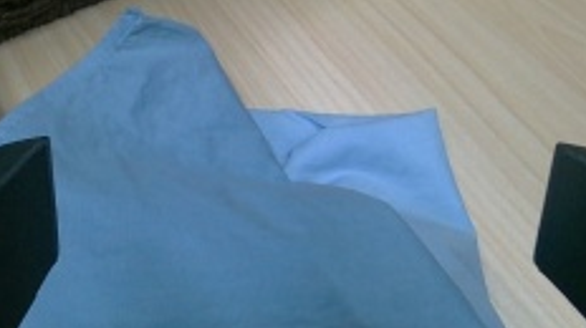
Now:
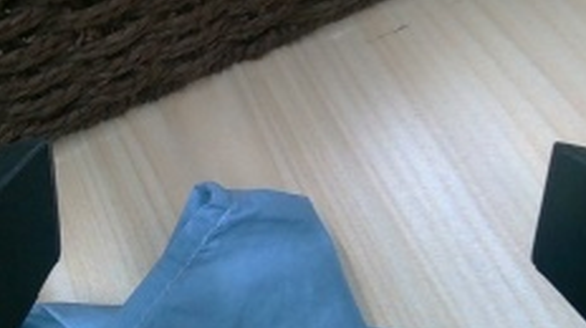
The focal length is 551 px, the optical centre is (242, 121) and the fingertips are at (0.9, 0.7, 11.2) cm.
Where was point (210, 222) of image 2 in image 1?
[129, 22]
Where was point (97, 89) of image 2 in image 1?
out of view
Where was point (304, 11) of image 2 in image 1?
out of view
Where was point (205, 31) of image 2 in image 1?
out of view
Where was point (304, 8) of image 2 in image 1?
out of view
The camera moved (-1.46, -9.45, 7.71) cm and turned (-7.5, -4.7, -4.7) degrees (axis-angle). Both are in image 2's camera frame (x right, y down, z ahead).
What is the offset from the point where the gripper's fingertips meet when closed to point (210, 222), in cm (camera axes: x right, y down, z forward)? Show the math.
Match in image 1: (129, 22)
Lens distortion: small
With the camera's turn undone = (129, 22) rotated by (7.5, 4.7, 4.7) degrees = (184, -60)
Shift in y = -60 - 222 = -282 px
Pixels from centre = -60 - 121 = -181 px
Depth = (focal length * move down - pixels from centre * move ahead) / shift = (551 * (-9.45) - (-181) * 7.71) / (-282) = (-5206.95 - (-1395.51)) / (-282) = -3811.44 / (-282) = 13.5 cm
Right of the camera = (x - centre x) * depth / focal length = (210 - 242) * 13.5 / 551 = -0.8 cm
Down from the camera = (y - centre y) * depth / focal length = (222 - 121) * 13.5 / 551 = 2.5 cm
Offset = (right, down, depth) - fingertips = (-0.8, 2.5, 13.5) - (0.9, 0.7, 11.2) = (-1.7, 1.8, 2.3) cm
If I closed now, would that point be between the fingertips? no
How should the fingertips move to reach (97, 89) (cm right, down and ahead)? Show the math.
Match in image 1: out of view, so can't triangulate
Depth by eye ~ 17.9 cm
Right of the camera = (x - centre x) * depth / focal length = (97 - 242) * 17.9 / 551 = -4.7 cm
Down from the camera = (y - centre y) * depth / focal length = (89 - 121) * 17.9 / 551 = -1.0 cm
Offset = (right, down, depth) - fingertips = (-4.7, -1.0, 17.9) - (0.9, 0.7, 11.2) = (-5.6, -1.7, 6.7) cm
If I closed now, would that point be between the fingertips? no
